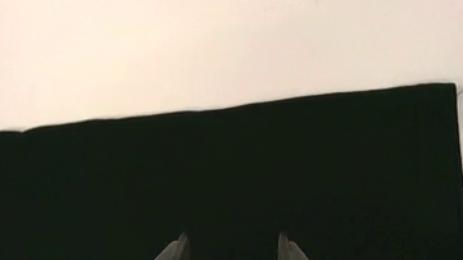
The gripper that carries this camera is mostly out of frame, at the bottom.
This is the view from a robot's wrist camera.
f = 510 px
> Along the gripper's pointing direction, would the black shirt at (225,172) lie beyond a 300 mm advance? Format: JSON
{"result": false}
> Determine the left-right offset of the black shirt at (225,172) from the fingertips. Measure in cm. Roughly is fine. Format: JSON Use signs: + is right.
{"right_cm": -1}
